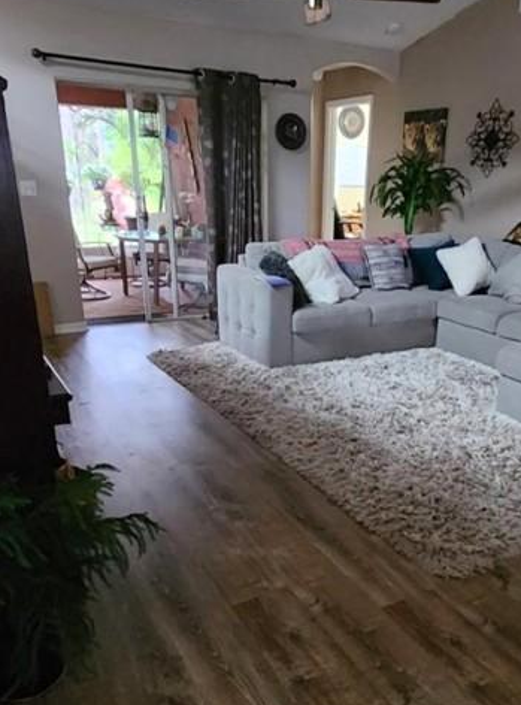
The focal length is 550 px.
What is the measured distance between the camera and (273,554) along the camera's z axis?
2.18 m

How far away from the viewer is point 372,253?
14.6 ft

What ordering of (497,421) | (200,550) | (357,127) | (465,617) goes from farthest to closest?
1. (357,127)
2. (497,421)
3. (200,550)
4. (465,617)

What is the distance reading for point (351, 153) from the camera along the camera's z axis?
8.10 m

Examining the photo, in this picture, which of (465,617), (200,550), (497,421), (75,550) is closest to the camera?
(75,550)

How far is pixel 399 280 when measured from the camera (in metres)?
4.43

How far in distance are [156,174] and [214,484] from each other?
3.55 metres

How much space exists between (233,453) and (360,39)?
4.72 metres

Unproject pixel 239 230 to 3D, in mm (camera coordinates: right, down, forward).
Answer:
(-195, -1216, 5388)

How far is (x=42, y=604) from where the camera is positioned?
56.0 inches

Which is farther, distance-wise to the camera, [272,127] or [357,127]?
[357,127]

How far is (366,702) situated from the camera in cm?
160

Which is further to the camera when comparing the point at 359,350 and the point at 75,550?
the point at 359,350

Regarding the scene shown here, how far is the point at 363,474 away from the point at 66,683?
1420 mm

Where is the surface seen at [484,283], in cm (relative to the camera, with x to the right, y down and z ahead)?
(181, -56, 426)

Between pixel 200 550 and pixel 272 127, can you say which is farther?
pixel 272 127

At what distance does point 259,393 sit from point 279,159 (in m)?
3.02

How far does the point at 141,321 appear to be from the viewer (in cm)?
544

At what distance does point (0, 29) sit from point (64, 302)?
2222 mm

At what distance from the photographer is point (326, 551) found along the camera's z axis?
2.18 meters

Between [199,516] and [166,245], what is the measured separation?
397 centimetres

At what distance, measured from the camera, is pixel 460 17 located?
16.3ft

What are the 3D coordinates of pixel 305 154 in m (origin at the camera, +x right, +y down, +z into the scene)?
(0.48, -2.12, 5.67)
